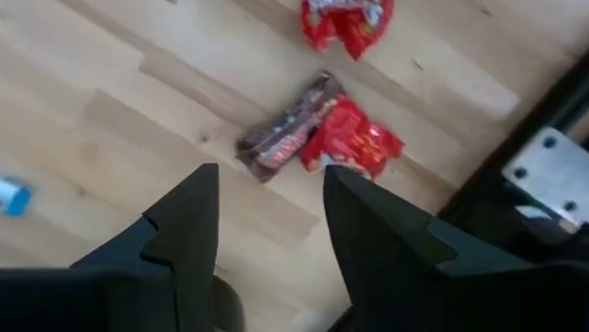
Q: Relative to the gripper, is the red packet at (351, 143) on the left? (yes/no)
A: No
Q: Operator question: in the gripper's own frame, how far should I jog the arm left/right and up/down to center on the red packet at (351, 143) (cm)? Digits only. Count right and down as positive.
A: [7.0, 6.9]
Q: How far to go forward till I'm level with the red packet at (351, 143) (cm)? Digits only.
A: 18.0
